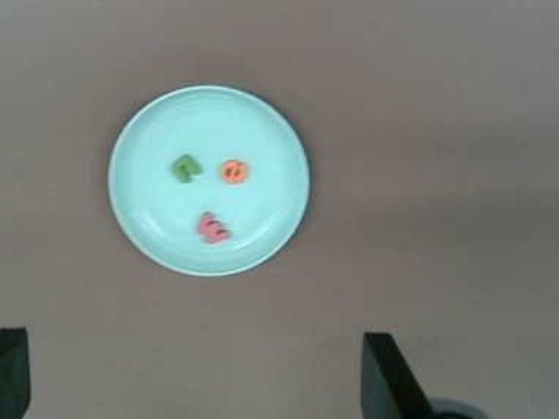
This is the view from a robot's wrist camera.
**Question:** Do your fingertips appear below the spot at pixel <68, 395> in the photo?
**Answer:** No

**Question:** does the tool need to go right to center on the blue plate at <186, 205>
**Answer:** No

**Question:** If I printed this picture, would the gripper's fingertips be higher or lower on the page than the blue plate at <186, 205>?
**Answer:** Lower

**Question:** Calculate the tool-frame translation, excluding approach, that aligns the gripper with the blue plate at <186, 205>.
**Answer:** Left 3.9 cm, down 6.1 cm

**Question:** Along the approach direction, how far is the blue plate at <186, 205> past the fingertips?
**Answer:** 42.8 cm

